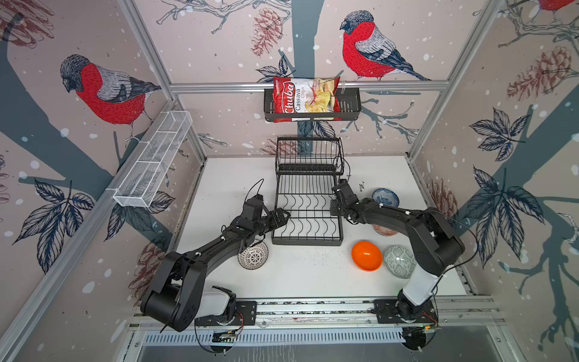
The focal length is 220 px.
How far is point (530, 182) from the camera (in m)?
0.636
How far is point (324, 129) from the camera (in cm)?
118.6
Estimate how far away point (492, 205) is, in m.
0.764
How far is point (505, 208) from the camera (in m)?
0.716
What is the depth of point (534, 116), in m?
0.623
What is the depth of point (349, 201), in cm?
76.0
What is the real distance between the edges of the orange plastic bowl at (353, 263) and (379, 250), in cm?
11.7
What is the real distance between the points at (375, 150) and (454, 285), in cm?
73.6
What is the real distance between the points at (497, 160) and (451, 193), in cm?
26.6
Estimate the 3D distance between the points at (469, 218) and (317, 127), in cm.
77.7
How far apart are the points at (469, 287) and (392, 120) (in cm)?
78.5
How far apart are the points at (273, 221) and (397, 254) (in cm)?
50.6
